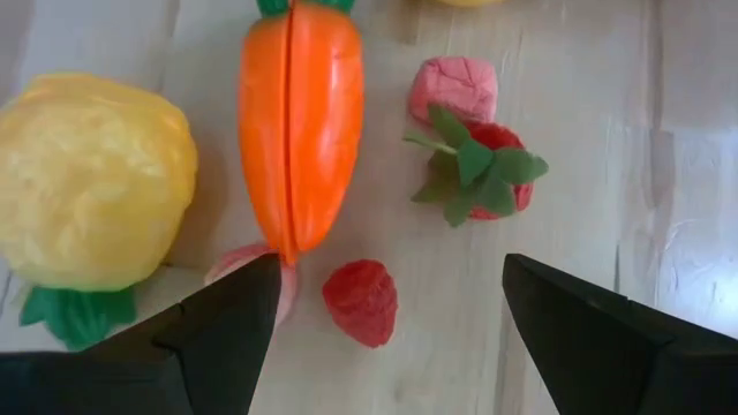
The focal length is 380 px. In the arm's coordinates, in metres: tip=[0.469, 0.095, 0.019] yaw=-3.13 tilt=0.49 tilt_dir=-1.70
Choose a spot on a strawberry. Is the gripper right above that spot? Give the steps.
Strawberry: at (479, 173)
Where the gripper would land: (392, 268)
Offset right in the image ≈ 0.021 m
Offset up in the image ≈ 0.028 m
Image right, in the arm's axes = (cos(yaw), sin(yaw)) = (cos(-3.13), sin(-3.13)) = (-1.000, -0.012)
Image up, in the arm's axes = (-sin(yaw), cos(yaw)) = (0.012, -1.000)
Move = offset right × image right + offset up × image up = 0.021 × (-1.000, -0.012) + 0.028 × (0.012, -1.000) = (-0.021, -0.028) m
Goal = tip + move = (0.469, 0.095) + (-0.021, -0.028) = (0.448, 0.067) m
Length of the move = √((-0.021)² + (-0.028)²) = 0.035 m
Lined up (within 0.02 m)? 0.035 ≥ 0.02, so no
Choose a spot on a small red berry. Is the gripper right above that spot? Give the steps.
Small red berry: at (360, 302)
Where the gripper would land: (392, 268)
Offset right in the image ≈ -0.012 m
Offset up in the image ≈ -0.010 m
Image right, in the arm's axes = (cos(yaw), sin(yaw)) = (cos(-3.13), sin(-3.13)) = (-1.000, -0.012)
Image up, in the arm's axes = (-sin(yaw), cos(yaw)) = (0.012, -1.000)
Move = offset right × image right + offset up × image up = -0.012 × (-1.000, -0.012) + (-0.010) × (0.012, -1.000) = (0.012, 0.010) m
Goal = tip + move = (0.469, 0.095) + (0.012, 0.010) = (0.481, 0.105) m
Length of the move = √(0.012² + 0.010²) = 0.016 m
Lined up (within 0.02 m)? 0.016 < 0.02, so yes
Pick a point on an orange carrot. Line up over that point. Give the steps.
Orange carrot: at (298, 128)
Where the gripper would land: (392, 268)
Offset right in the image ≈ -0.030 m
Offset up in the image ≈ 0.035 m
Image right, in the arm's axes = (cos(yaw), sin(yaw)) = (cos(-3.13), sin(-3.13)) = (-1.000, -0.012)
Image up, in the arm's axes = (-sin(yaw), cos(yaw)) = (0.012, -1.000)
Move = offset right × image right + offset up × image up = -0.030 × (-1.000, -0.012) + 0.035 × (0.012, -1.000) = (0.030, -0.035) m
Goal = tip + move = (0.469, 0.095) + (0.030, -0.035) = (0.499, 0.060) m
Length of the move = √(0.030² + (-0.035)²) = 0.046 m
Already lined up (within 0.02 m)? 0.046 ≥ 0.02, so no
